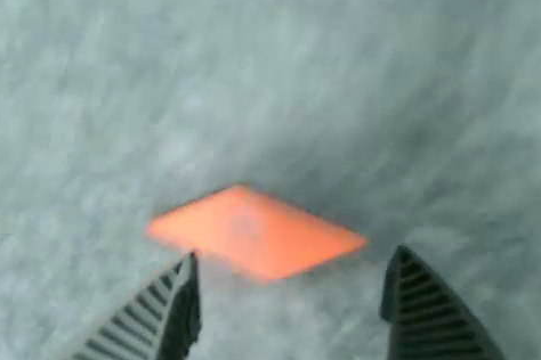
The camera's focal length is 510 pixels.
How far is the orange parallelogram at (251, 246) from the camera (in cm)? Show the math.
True span ≈ 2.9 cm
Endpoints: (241, 273), (272, 197)
Span in pixels = √((272 - 241)² + (273 - 197)²) = 82 px
Distance = focal length × true span / span in pixels = 510 × 2.9 / 82 = 18.0 cm
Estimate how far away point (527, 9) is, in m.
0.180
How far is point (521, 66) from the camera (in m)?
0.179
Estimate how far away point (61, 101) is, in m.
0.187
